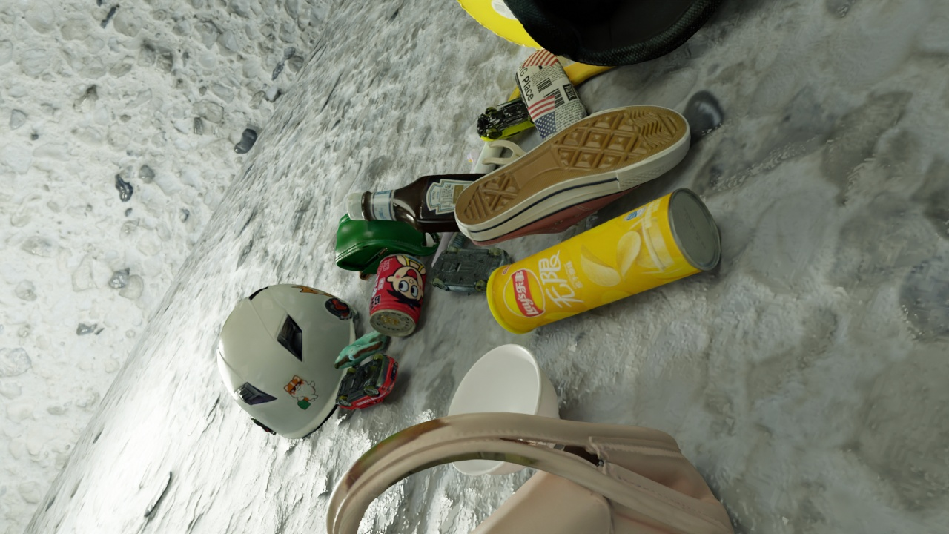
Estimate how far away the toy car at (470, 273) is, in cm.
81.5
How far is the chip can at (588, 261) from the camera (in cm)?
60.8
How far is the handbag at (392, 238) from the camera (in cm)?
96.0
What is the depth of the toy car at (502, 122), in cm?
91.0
